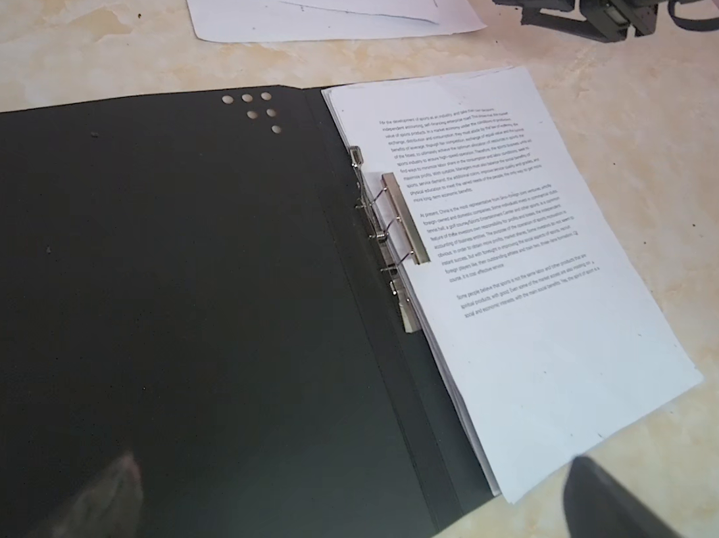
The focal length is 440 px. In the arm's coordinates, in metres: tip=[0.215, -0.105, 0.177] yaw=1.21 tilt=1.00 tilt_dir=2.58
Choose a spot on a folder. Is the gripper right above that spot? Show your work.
Folder: at (160, 305)
Where the gripper would land: (255, 489)
Offset right in the image ≈ -0.062 m
Offset up in the image ≈ 0.089 m
Image right, in the arm's axes = (cos(yaw), sin(yaw)) = (cos(1.21), sin(1.21)) = (0.353, 0.936)
Image up, in the arm's axes = (-sin(yaw), cos(yaw)) = (-0.936, 0.353)
Move = offset right · image right + offset up · image up = -0.062 · (0.353, 0.936) + 0.089 · (-0.936, 0.353) = (-0.105, -0.027) m
New position = tip + move = (0.215, -0.105) + (-0.105, -0.027) = (0.110, -0.132) m
Distance to move = √((-0.105)² + (-0.027)²) = 0.108 m
Lined up (within 0.02 m)? 0.108 ≥ 0.02, so no
